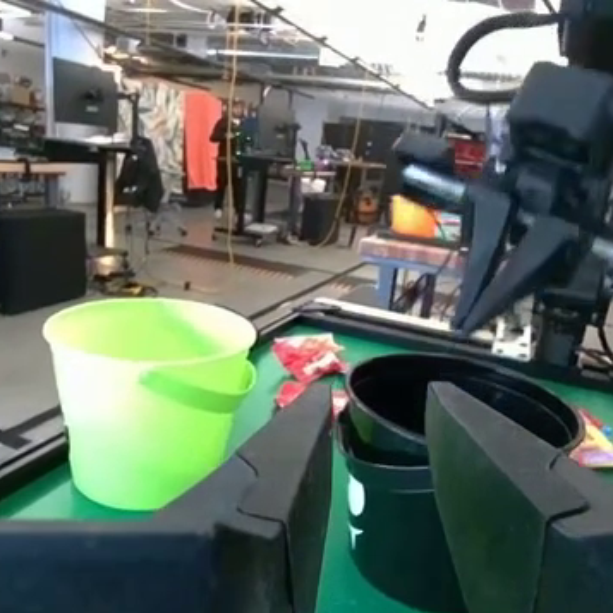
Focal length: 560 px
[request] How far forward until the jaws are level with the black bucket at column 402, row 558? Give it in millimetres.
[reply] 151
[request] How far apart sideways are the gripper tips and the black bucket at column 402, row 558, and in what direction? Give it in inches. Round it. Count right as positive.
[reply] 1
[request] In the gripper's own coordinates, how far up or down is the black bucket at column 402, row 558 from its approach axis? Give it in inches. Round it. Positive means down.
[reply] 7
